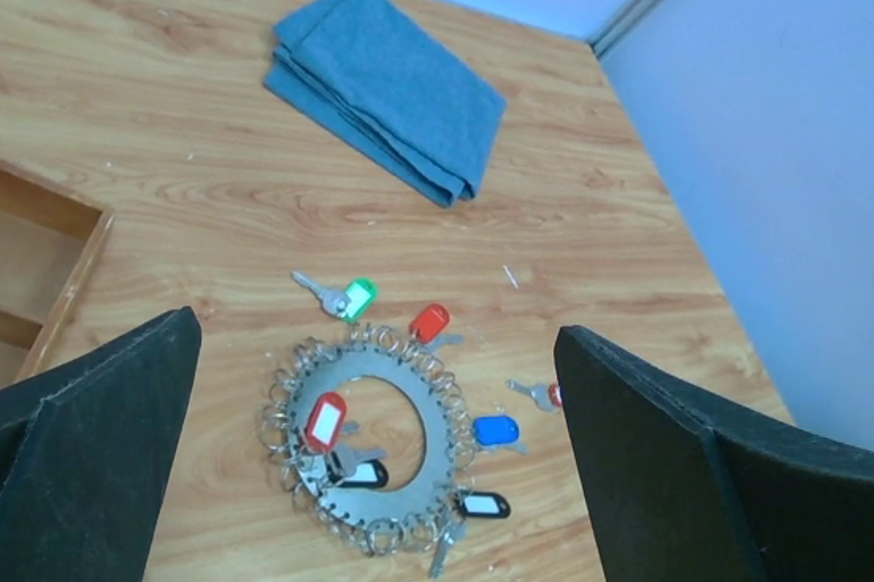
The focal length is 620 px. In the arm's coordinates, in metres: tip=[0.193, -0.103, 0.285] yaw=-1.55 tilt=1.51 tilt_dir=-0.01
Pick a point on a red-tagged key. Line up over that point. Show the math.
Red-tagged key: pixel (325, 422)
Spot straight below the gripper: (142, 539)
Error right in the image ~ 0.103 m
Error up in the image ~ 0.087 m
Image right, in the arm's axes = (cos(yaw), sin(yaw)) = (cos(-1.55), sin(-1.55)) = (0.021, -1.000)
Image up, in the arm's axes = (-sin(yaw), cos(yaw)) = (1.000, 0.021)
Move = error right * image right + error up * image up = 0.103 * (0.021, -1.000) + 0.087 * (1.000, 0.021) = (0.089, -0.101) m
Goal = tip + move = (0.193, -0.103) + (0.089, -0.101) = (0.282, -0.204) m
Distance to move = sqrt(0.089**2 + (-0.101)**2) = 0.135 m
Lined up to begin with (within 0.02 m)? 0.135 >= 0.02, so no
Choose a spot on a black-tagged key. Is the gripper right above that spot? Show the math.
Black-tagged key: pixel (364, 471)
Spot straight below the gripper: (142, 539)
Error right in the image ~ 0.136 m
Error up in the image ~ 0.059 m
Image right, in the arm's axes = (cos(yaw), sin(yaw)) = (cos(-1.55), sin(-1.55)) = (0.021, -1.000)
Image up, in the arm's axes = (-sin(yaw), cos(yaw)) = (1.000, 0.021)
Move = error right * image right + error up * image up = 0.136 * (0.021, -1.000) + 0.059 * (1.000, 0.021) = (0.062, -0.135) m
Goal = tip + move = (0.193, -0.103) + (0.062, -0.135) = (0.255, -0.238) m
Distance to move = sqrt(0.062**2 + (-0.135)**2) = 0.149 m
Lined up (within 0.02 m)? 0.149 >= 0.02, so no
